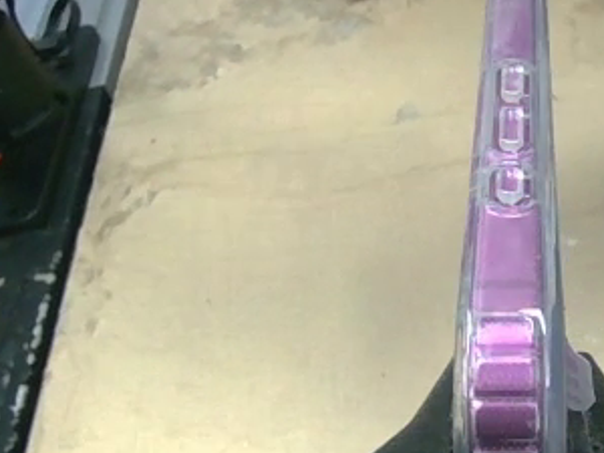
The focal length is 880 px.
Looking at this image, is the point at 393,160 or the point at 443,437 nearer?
the point at 443,437

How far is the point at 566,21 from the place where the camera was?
48.9 centimetres

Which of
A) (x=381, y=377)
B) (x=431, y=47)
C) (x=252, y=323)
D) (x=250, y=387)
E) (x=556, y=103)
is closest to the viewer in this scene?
(x=381, y=377)

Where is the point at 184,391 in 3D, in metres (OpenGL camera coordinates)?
(-0.047, -0.070, -0.390)

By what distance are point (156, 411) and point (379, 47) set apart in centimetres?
25.8

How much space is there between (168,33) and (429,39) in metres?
0.20

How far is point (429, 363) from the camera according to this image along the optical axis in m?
0.35

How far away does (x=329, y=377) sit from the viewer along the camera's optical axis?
36.4cm

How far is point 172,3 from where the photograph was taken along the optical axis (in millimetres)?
666

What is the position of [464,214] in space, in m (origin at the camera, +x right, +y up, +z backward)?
(0.075, 0.006, -0.404)

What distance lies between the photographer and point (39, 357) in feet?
1.44

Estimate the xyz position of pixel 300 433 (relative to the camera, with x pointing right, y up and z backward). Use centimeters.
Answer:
(0.0, -8.1, -34.9)

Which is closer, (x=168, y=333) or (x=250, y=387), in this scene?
(x=250, y=387)

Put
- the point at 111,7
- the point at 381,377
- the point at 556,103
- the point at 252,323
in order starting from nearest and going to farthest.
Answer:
1. the point at 381,377
2. the point at 252,323
3. the point at 556,103
4. the point at 111,7

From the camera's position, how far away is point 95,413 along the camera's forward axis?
15.73 inches

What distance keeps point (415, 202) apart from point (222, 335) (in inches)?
4.23

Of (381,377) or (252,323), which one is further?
(252,323)

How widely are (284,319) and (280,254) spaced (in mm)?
41

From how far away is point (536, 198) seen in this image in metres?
0.10

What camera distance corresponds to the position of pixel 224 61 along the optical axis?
58.1cm

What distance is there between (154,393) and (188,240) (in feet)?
0.31

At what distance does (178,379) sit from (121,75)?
0.901 ft

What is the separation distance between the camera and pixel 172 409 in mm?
384
